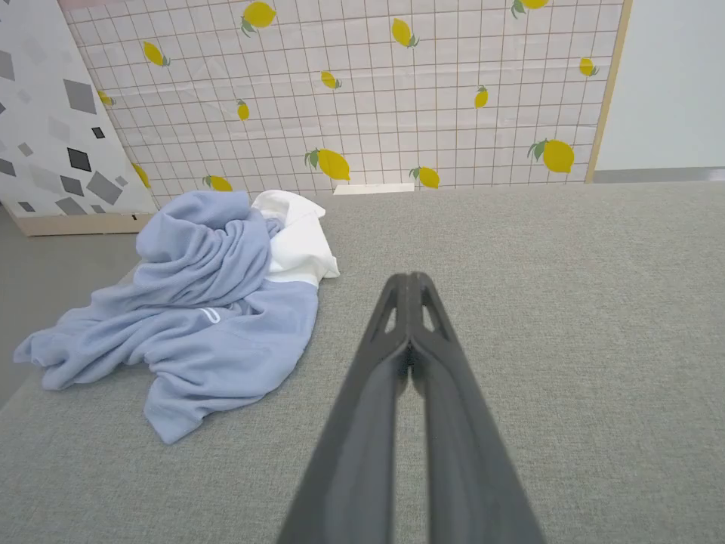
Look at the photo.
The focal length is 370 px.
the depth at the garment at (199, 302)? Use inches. Close to 11.5in.
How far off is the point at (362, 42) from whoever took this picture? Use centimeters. Somewhere near 78.8cm.
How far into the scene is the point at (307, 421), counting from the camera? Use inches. 9.5in.
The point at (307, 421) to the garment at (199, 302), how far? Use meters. I get 0.126m.
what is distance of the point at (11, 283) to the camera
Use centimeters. I'd say 111.7cm.
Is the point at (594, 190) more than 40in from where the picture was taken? no
